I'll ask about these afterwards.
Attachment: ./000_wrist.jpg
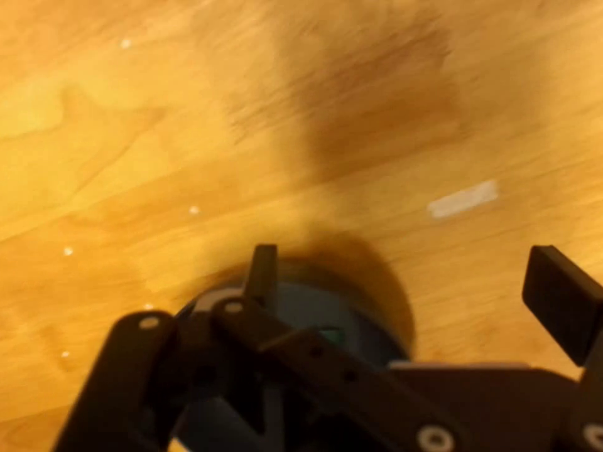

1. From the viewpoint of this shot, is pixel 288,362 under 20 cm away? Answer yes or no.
Yes.
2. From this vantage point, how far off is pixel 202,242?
32.3 cm.
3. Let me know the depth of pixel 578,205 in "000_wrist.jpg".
27.4 cm.
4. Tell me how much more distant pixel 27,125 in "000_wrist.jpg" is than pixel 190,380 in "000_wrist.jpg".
19.5 cm.
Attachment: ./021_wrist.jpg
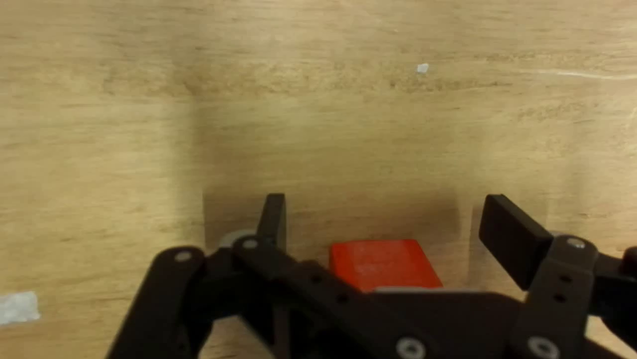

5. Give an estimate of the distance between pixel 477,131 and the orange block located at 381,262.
7.5 cm.
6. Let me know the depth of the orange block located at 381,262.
15.2 cm.
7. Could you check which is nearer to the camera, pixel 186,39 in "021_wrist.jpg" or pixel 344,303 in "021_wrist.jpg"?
Pixel 344,303 in "021_wrist.jpg".
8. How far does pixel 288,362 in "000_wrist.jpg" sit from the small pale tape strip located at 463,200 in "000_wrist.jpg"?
22.6 cm.
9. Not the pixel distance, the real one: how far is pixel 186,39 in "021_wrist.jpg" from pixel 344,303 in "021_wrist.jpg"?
12.5 cm.
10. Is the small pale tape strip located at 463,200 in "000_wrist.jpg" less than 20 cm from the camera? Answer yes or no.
No.
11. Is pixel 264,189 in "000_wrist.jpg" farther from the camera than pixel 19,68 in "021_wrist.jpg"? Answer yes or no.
Yes.
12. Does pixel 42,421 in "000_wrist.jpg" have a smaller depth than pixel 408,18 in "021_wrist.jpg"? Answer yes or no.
No.
